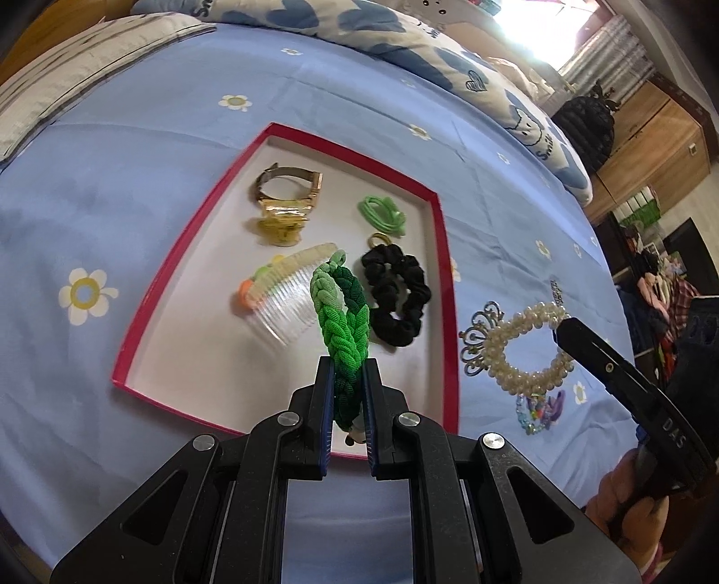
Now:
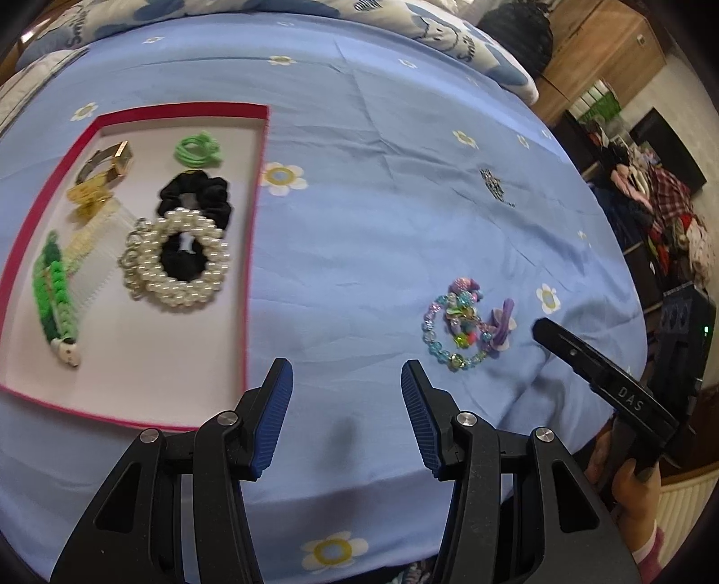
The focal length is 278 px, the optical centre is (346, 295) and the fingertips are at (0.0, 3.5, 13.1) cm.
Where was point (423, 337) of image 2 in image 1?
[516, 409]
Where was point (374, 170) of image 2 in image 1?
[494, 273]
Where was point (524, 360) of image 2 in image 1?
[563, 433]
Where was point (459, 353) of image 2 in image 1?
[532, 423]
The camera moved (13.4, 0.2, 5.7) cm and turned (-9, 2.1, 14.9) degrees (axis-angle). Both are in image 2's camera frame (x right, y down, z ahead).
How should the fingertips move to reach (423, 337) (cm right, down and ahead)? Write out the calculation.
In image 1: (516, 409)
Lens distortion: too large to triangulate
Depth by eye ≈ 19.7 cm
Right of the camera ≈ 5.7 cm
Down from the camera ≈ 3.1 cm
From the fingertips = (right, down, depth) - fingertips = (5.7, 3.1, 19.7) - (0.0, 3.5, 13.1) = (5.7, -0.4, 6.6) cm
Would closing now pinch that exact spot? no
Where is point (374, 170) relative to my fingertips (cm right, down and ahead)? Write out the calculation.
In image 1: (494, 273)
Lens distortion: too large to triangulate
Depth by eye ≈ 26.4 cm
Right of the camera ≈ 2.8 cm
Down from the camera ≈ -12.9 cm
From the fingertips = (right, down, depth) - fingertips = (2.8, -12.9, 26.4) - (0.0, 3.5, 13.1) = (2.8, -16.4, 13.3) cm
Would closing now pinch that exact spot? no
